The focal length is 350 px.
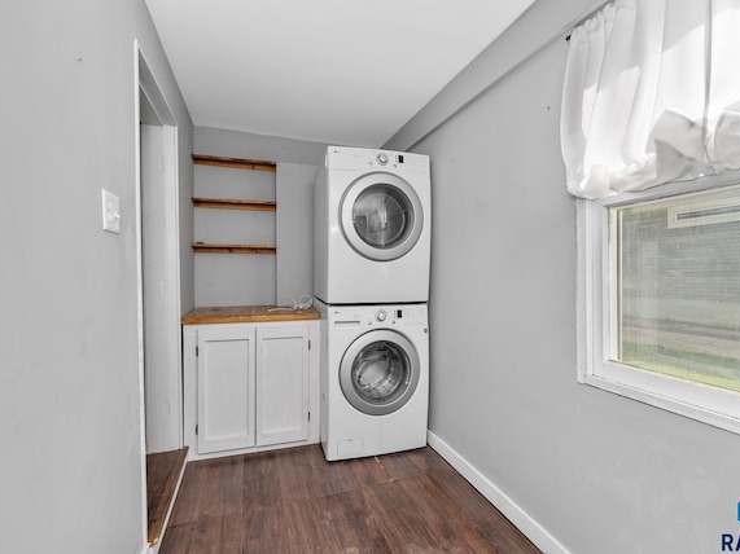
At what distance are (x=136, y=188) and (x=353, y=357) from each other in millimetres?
1484

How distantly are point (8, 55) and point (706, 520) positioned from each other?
199 cm

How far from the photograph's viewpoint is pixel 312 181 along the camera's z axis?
3.02m

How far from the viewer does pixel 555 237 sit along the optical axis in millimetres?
1510

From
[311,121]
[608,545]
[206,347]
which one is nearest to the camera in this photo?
[608,545]

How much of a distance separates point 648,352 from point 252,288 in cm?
266

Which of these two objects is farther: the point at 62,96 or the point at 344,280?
the point at 344,280

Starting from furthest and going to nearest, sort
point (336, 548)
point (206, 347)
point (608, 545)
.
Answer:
point (206, 347)
point (336, 548)
point (608, 545)

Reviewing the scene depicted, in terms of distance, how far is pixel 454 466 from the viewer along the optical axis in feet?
7.20

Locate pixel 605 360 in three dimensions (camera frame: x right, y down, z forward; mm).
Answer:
(878, 311, 1326)

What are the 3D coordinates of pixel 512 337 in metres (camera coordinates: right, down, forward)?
(0.70, 0.30, 1.74)

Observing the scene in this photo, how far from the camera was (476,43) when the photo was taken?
1819 mm

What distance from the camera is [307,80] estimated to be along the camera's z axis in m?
2.16

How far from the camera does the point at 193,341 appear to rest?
218 centimetres

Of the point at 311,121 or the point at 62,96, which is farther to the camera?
the point at 311,121

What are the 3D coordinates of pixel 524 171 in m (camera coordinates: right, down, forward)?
(0.72, -0.50, 1.66)

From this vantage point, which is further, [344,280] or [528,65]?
[344,280]

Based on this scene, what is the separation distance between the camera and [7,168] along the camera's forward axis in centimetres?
63

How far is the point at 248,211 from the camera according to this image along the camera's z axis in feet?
9.84

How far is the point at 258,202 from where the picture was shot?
2.87 m

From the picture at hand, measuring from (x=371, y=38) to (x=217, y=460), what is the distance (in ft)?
8.61

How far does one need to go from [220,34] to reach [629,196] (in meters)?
1.95

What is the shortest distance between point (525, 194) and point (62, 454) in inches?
72.8
